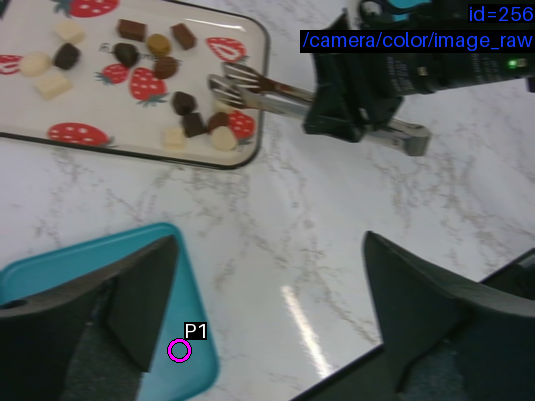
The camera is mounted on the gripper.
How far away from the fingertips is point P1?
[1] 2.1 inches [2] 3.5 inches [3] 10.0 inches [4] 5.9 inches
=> 3
